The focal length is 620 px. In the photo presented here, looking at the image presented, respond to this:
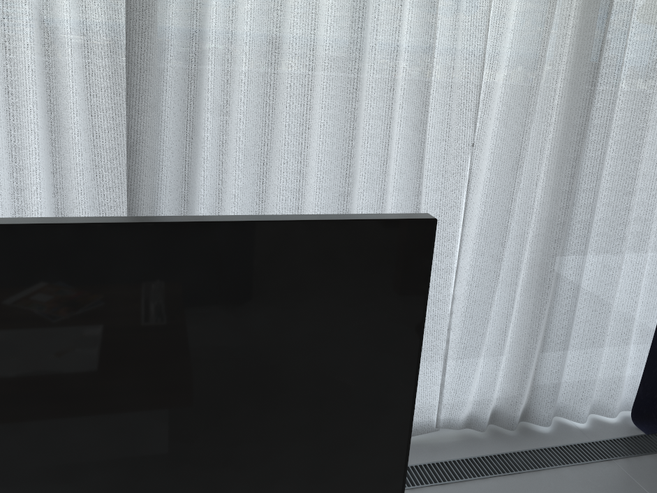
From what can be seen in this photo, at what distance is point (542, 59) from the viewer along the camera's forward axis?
1953 millimetres

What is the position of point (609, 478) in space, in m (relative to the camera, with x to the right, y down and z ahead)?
(1.00, 0.82, 2.29)

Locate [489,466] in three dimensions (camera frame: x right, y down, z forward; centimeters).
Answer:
(58, 79, 231)

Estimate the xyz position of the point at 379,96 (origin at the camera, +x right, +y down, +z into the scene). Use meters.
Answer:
(0.16, -0.48, 1.92)

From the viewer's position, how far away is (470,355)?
232 centimetres

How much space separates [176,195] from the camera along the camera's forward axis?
1799 mm

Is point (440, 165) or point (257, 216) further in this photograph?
point (440, 165)

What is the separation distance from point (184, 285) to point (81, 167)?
1414mm

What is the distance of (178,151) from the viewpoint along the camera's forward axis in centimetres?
176

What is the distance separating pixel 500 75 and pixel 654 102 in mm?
593

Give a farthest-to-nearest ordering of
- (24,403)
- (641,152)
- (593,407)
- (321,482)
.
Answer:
(593,407), (641,152), (321,482), (24,403)

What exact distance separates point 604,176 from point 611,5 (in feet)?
2.05

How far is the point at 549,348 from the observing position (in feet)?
8.04

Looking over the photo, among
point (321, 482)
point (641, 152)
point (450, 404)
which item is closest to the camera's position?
point (321, 482)

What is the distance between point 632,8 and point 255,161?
1.37 m

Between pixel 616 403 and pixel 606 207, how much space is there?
2.79 ft

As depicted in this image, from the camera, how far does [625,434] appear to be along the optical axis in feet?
8.37

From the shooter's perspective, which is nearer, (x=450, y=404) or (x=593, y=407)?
(x=450, y=404)

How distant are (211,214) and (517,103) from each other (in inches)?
42.1

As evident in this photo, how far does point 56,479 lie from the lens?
1.81 feet

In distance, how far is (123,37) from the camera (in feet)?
5.44

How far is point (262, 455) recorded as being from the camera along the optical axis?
61 centimetres

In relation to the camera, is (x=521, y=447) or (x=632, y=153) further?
(x=521, y=447)
